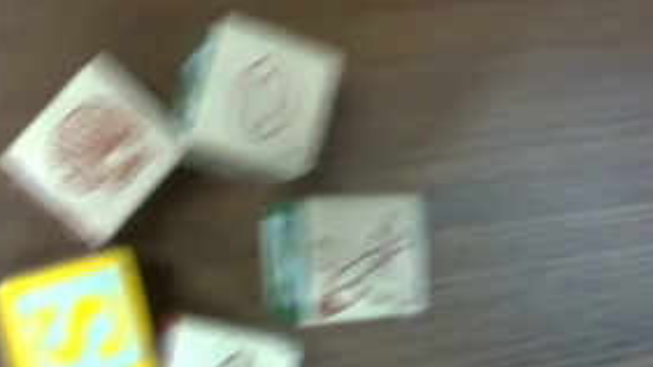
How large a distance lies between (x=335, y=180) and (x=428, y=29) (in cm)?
5.2

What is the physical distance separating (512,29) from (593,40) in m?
0.028

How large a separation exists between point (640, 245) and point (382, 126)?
9.2cm

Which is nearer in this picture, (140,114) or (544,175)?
(140,114)

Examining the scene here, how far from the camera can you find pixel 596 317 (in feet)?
0.789

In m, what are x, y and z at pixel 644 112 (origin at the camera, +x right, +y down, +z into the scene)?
(0.095, -0.021, 0.252)

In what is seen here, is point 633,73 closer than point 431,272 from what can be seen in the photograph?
No

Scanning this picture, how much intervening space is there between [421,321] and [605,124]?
0.277 feet

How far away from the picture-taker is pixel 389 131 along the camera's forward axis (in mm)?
219

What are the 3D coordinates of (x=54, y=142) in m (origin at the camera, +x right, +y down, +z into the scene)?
(-0.058, -0.009, 0.156)

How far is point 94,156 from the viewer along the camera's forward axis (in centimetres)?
15.9

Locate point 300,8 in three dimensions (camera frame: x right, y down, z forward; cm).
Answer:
(-0.8, -4.8, 21.2)

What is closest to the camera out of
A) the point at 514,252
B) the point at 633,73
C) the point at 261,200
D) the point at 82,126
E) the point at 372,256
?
the point at 82,126

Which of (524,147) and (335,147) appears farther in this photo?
(524,147)

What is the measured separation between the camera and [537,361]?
0.232 metres

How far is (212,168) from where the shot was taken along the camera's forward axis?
7.84 inches

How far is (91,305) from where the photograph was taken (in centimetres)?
15.6

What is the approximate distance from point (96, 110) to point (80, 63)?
1.37 inches

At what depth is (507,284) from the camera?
0.230 metres

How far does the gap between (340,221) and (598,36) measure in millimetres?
117

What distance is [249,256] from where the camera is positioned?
0.662 ft

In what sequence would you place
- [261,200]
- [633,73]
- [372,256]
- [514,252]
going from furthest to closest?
1. [633,73]
2. [514,252]
3. [261,200]
4. [372,256]

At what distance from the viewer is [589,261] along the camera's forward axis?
24.1 centimetres
